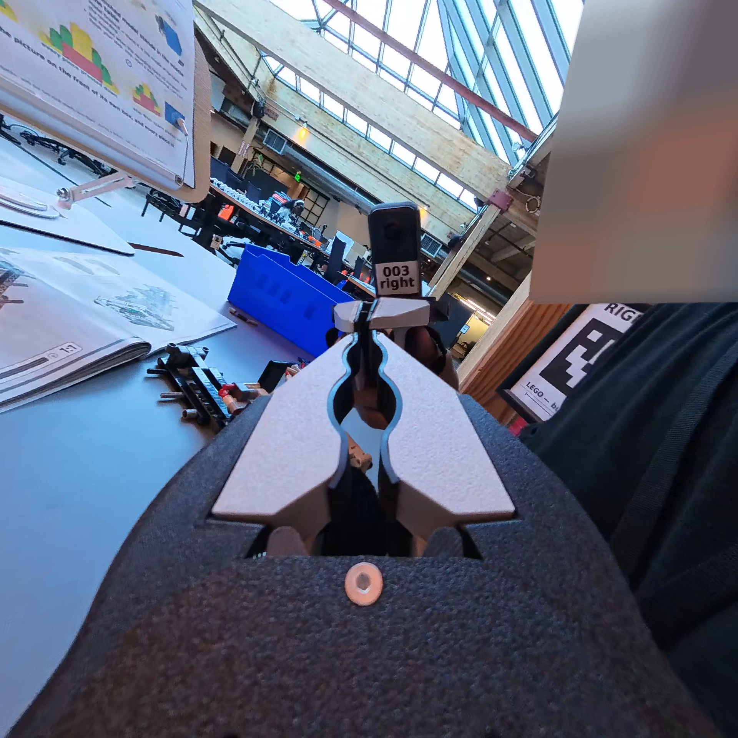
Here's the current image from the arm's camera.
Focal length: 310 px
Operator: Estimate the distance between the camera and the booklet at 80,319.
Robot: 0.240 metres
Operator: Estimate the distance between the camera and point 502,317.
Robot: 0.923 metres
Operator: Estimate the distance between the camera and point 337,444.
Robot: 0.079 metres
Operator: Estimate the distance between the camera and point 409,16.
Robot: 4.826 metres
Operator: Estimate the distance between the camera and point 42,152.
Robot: 3.393 metres
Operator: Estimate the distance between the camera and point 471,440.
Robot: 0.081 metres
